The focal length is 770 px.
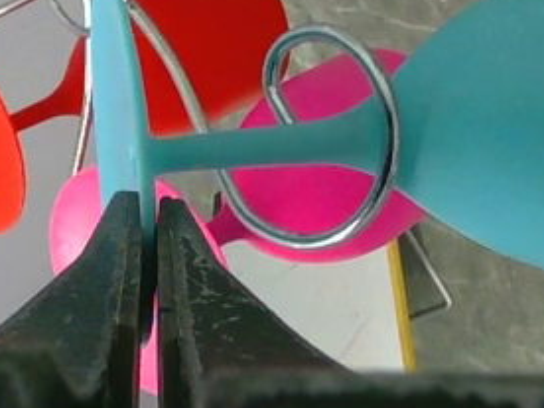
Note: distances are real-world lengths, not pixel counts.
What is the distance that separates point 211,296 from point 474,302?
50.5cm

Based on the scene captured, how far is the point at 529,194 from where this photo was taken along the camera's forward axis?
6.67 inches

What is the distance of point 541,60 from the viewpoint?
0.540 ft

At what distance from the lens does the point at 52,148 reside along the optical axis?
30.27 inches

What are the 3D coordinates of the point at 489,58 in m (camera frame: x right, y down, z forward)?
(0.046, -0.031, 0.169)

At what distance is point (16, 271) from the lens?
752 mm

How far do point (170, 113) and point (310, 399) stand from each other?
0.31 metres

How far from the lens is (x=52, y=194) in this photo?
2.541 ft

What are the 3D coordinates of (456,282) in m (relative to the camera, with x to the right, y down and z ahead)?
(0.129, 0.054, 0.583)

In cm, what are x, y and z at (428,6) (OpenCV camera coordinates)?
(10.3, -13.1, 51.9)

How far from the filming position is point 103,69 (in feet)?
0.54

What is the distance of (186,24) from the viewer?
0.35 meters

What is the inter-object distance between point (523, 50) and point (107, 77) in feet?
0.29

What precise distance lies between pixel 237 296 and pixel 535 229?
0.10m

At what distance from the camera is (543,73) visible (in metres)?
0.16

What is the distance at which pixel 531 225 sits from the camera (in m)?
0.17
